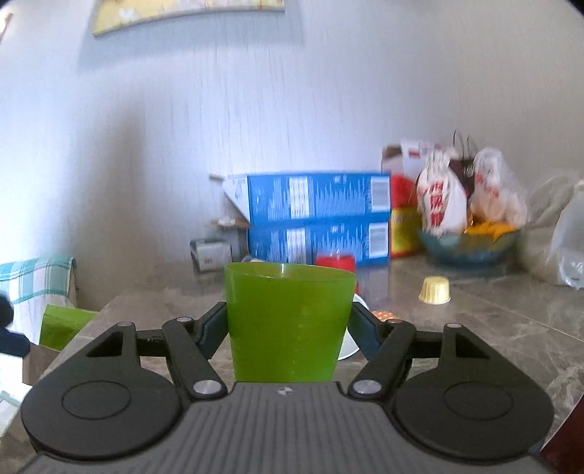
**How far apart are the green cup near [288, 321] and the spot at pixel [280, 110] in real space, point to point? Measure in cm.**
77.9

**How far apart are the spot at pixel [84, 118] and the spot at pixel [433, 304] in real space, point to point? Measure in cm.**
102.0

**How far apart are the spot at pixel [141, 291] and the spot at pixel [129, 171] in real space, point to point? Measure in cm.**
39.5

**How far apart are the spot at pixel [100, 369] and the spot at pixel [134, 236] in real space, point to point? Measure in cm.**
77.7

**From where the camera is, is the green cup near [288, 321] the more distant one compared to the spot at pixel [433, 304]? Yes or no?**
No.

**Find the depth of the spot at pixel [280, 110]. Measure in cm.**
75.4

